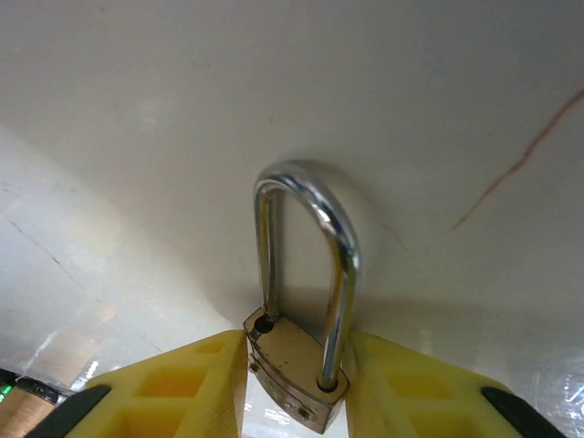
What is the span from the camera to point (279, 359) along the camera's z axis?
86 millimetres

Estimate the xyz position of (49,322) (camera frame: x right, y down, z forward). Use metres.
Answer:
(-0.121, 0.052, 0.178)

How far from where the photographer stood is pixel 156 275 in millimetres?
103

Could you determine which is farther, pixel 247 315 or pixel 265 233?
pixel 247 315

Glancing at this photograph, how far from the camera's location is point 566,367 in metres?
0.075

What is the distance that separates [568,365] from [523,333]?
0.046 feet

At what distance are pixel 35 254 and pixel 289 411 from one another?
0.323 feet

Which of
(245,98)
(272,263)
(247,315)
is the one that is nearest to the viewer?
(245,98)

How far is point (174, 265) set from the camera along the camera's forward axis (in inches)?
3.77

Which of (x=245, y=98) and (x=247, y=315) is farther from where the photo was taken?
(x=247, y=315)

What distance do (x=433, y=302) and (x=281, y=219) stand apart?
0.117ft

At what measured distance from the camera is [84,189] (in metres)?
0.083

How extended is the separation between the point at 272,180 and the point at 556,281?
0.050 metres

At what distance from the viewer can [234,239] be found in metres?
0.079

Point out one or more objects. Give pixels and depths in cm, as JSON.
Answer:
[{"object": "padlock", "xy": [290, 366], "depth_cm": 8.5}]

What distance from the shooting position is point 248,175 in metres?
0.064

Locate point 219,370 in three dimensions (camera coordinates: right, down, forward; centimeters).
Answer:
(-1.4, 2.9, 6.9)

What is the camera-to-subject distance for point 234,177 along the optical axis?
0.065 meters
